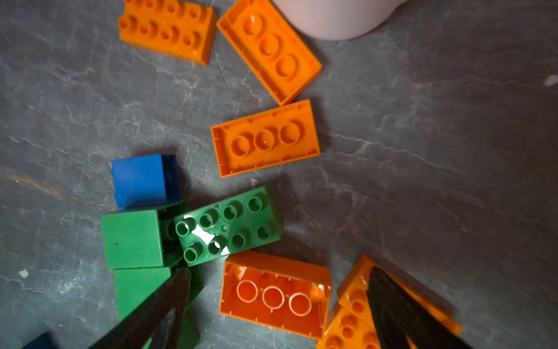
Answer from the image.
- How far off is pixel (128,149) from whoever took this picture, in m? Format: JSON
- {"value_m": 0.150}
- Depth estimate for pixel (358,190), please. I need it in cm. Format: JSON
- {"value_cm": 12.8}
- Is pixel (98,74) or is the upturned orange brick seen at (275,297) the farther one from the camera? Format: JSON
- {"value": "pixel (98,74)"}
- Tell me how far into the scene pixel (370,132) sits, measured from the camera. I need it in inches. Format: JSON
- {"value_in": 4.9}
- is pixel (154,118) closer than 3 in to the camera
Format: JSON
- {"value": false}
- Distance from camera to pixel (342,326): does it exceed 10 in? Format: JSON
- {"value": false}
